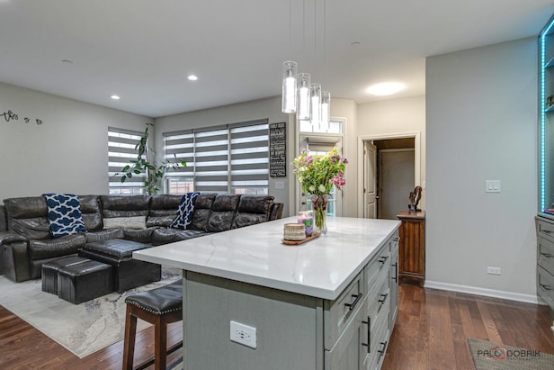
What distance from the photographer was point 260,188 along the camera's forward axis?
5510 mm

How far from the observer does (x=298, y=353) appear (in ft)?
3.54

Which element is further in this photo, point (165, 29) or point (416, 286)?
point (416, 286)

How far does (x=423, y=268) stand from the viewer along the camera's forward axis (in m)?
3.63

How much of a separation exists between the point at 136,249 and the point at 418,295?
3267 millimetres

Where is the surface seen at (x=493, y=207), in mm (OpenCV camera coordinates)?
(2371, 248, 3249)

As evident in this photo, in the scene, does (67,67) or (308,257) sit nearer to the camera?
(308,257)

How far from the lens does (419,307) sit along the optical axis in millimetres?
2999

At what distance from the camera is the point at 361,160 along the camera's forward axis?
5505mm

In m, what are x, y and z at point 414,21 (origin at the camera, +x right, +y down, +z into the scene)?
(1.27, -1.52, 2.76)

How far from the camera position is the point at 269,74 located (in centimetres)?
410

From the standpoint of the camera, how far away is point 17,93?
177 inches

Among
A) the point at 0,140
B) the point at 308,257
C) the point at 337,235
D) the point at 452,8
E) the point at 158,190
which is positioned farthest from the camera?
the point at 158,190

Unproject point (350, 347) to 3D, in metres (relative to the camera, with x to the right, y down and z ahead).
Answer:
(0.31, 0.70, 1.27)

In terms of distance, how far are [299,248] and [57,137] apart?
521 centimetres

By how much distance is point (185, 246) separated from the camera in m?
1.66

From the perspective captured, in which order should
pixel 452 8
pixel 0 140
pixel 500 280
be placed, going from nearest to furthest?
1. pixel 452 8
2. pixel 500 280
3. pixel 0 140

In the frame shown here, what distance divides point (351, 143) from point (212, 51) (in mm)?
2996

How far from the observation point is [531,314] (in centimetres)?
280

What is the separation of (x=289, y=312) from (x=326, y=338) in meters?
0.15

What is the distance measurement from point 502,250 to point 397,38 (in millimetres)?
2533

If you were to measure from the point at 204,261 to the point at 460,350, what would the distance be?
2117 mm
